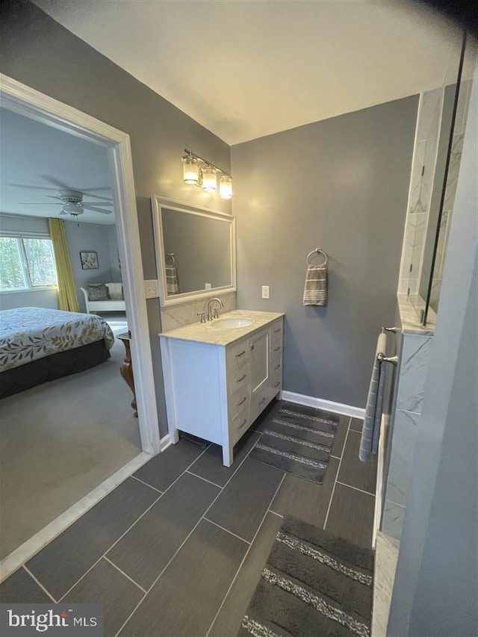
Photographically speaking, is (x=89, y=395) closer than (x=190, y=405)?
No

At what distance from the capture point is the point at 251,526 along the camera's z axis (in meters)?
1.34

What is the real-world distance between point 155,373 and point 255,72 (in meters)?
1.99

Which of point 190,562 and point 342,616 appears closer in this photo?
point 342,616

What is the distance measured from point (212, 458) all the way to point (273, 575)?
2.59ft

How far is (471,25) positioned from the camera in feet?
2.43

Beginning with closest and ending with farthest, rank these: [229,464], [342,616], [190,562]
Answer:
1. [342,616]
2. [190,562]
3. [229,464]

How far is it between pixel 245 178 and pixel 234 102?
2.05ft

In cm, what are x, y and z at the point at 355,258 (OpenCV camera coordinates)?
(94, -49, 201)

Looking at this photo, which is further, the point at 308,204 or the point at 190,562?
the point at 308,204

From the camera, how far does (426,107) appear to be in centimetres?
162

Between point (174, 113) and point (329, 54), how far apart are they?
1.03m

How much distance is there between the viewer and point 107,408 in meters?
2.47

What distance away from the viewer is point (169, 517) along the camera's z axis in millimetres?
1390

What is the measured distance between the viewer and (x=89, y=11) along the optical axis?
1073mm

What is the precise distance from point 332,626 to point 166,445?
1.35 m

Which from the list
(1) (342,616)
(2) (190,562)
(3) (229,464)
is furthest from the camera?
(3) (229,464)

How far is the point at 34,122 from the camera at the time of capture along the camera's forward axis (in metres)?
1.91

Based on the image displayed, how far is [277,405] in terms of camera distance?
2.45 meters

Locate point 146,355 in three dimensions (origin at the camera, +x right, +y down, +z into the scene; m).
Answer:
(-0.63, 0.25, 1.70)

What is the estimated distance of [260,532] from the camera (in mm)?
1306

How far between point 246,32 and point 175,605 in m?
2.58

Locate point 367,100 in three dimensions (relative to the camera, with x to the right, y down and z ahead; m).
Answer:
(0.88, -1.49, 1.71)
